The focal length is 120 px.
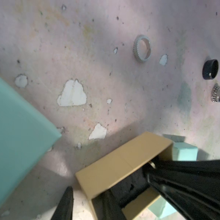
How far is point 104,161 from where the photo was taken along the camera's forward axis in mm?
94

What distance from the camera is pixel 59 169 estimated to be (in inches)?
3.15

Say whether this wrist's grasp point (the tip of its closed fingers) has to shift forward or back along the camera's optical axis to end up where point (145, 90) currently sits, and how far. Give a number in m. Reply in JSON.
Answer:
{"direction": "forward", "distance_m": 0.033}

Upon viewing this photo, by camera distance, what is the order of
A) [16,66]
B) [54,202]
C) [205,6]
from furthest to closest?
[205,6] → [54,202] → [16,66]

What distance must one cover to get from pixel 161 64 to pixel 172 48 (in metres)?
0.021

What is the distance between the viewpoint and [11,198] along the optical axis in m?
0.063

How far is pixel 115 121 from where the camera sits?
106 mm

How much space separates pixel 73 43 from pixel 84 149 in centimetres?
6.9

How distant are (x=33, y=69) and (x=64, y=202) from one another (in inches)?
2.99

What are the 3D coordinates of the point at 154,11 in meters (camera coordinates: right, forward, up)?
(0.035, 0.116, 0.076)

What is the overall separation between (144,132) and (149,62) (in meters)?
0.059

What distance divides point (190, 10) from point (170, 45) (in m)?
0.042

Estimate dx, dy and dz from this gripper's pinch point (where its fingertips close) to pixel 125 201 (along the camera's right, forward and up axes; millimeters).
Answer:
(30, 10, -14)

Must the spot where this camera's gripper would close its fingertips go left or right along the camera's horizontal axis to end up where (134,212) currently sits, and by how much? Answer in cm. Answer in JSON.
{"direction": "right", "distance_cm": 3.6}

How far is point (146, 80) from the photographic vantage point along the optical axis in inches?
4.83

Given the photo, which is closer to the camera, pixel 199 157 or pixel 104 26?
pixel 104 26

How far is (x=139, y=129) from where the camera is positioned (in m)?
0.126

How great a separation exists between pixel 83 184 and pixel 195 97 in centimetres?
17.3

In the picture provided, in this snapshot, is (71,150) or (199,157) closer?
(71,150)

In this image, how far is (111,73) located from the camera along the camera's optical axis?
0.319 feet

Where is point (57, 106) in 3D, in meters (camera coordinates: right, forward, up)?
(-0.034, 0.075, 0.002)

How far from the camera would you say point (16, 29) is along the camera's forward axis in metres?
0.058

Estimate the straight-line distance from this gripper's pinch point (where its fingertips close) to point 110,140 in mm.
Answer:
39

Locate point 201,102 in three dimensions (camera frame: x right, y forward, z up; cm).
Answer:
(12.2, 19.6, 0.8)

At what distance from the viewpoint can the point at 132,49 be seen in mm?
108

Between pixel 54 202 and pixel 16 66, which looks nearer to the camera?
pixel 16 66

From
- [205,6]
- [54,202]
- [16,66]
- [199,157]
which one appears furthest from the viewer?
[199,157]
